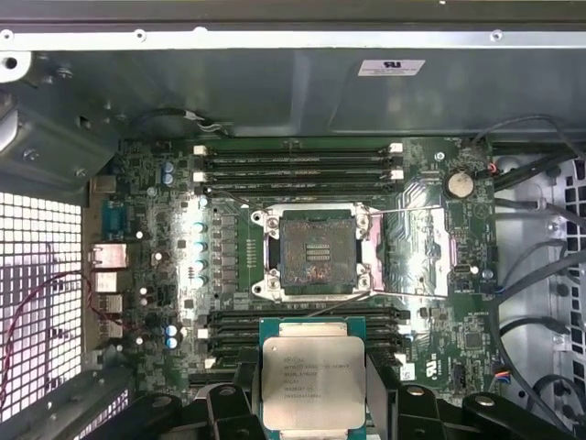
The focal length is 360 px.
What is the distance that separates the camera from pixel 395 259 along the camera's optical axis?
288mm

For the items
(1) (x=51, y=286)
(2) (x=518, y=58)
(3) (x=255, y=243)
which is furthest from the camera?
(3) (x=255, y=243)

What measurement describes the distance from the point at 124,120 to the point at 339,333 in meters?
0.195

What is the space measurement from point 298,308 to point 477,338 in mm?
145

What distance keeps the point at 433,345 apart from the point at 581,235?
0.477 ft

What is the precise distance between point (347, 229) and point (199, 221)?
11.7cm

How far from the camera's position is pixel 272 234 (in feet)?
0.929

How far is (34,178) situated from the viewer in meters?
0.192

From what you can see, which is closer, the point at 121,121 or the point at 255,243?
the point at 121,121

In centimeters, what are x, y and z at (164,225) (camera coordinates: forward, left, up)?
(28.5, 10.1, 0.0)

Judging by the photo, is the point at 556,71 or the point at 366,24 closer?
the point at 366,24

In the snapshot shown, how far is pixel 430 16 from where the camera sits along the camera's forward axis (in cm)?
14.0

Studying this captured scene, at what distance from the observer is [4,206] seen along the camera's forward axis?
17.7cm

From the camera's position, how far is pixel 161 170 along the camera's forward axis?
28.7cm

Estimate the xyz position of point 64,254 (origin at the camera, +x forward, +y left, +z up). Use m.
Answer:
(0.227, 0.145, -0.019)

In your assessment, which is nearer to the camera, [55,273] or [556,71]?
[556,71]

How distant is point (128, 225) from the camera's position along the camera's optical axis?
284 mm

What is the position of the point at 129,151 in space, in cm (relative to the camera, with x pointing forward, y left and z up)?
(28.8, 13.0, 5.8)

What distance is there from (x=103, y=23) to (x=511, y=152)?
31.3cm

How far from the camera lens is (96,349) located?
254 mm

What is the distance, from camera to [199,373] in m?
0.277

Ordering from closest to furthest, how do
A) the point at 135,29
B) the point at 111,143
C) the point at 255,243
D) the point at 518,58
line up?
the point at 135,29, the point at 518,58, the point at 111,143, the point at 255,243

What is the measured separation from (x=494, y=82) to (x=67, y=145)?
23.3cm
